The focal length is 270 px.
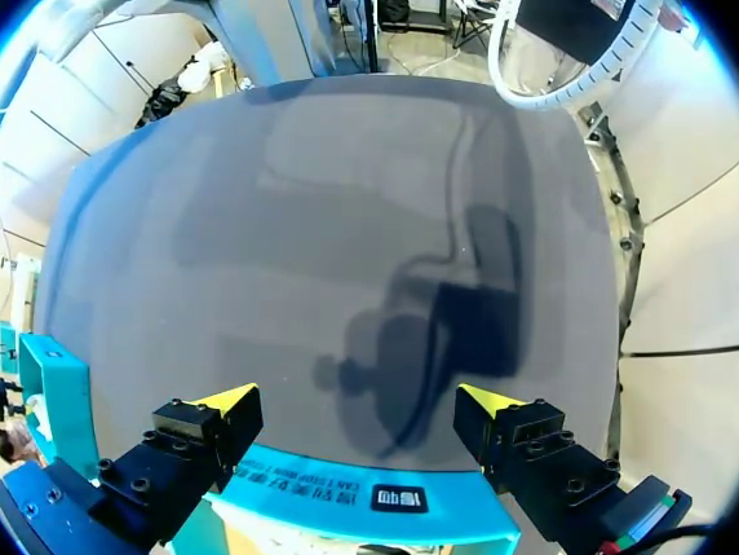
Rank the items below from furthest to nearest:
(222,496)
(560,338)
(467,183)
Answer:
(467,183) > (560,338) > (222,496)

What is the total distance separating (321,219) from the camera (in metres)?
0.357

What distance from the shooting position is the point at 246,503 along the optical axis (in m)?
0.162

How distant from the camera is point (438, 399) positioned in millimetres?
294

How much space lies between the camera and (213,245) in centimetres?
36.4

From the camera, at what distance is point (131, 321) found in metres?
0.349

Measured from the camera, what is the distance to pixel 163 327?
34.0cm

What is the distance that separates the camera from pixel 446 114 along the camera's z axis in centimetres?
38.8

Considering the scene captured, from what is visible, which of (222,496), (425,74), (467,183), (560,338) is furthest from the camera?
(425,74)

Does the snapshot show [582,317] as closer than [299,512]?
No

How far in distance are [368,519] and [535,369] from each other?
0.864 feet

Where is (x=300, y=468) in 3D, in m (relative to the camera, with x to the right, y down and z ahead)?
(-0.079, 0.222, 0.254)

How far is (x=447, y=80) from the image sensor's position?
410 millimetres

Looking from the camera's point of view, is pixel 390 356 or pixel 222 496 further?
pixel 390 356

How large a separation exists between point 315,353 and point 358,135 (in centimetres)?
32.6

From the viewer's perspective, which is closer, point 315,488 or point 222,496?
point 222,496

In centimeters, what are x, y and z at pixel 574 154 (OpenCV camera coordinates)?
(37.8, -22.8, 35.9)

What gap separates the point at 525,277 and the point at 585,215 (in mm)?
178

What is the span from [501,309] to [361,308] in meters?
0.177

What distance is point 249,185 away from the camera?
382 millimetres

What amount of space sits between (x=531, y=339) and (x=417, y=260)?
0.597ft

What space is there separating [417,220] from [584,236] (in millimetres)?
273

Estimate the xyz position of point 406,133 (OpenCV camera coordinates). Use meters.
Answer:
(0.059, -0.223, 0.382)
